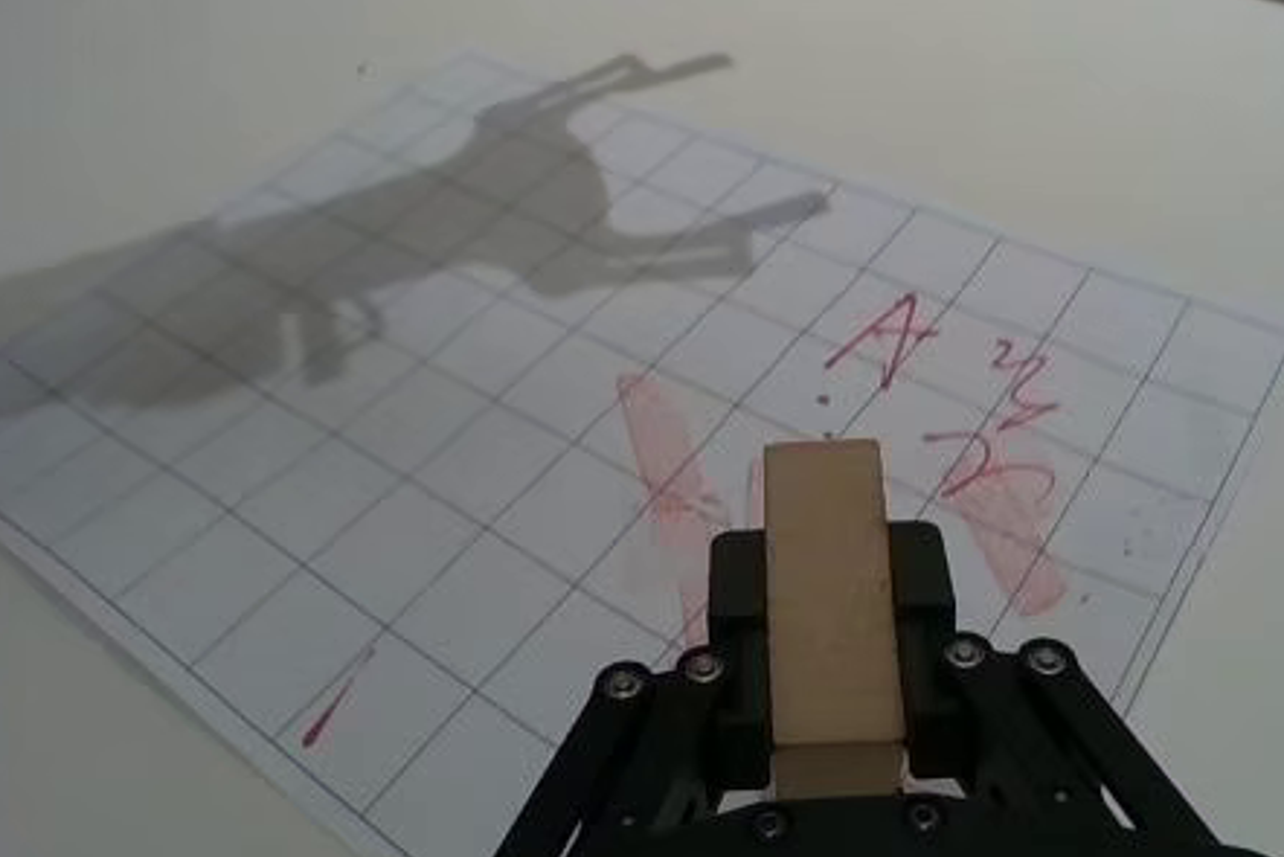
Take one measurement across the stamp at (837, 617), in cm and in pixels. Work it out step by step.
True size ≈ 1.7 cm
Opposite edges: (768, 621), (893, 615)
Size in pixels = √((893 − 768)² + (621 − 615)²) = 125 px
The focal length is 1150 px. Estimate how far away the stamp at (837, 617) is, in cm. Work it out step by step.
Depth = focal length × true size ÷ size in pixels = 1150 × 1.7 ÷ 125 = 15.6 cm
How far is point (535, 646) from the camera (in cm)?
22.1
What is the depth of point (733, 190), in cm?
32.0
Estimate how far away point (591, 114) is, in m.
0.35
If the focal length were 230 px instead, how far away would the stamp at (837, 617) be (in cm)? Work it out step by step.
Depth = focal length × true size ÷ size in pixels = 230 × 1.7 ÷ 125 = 3.1 cm
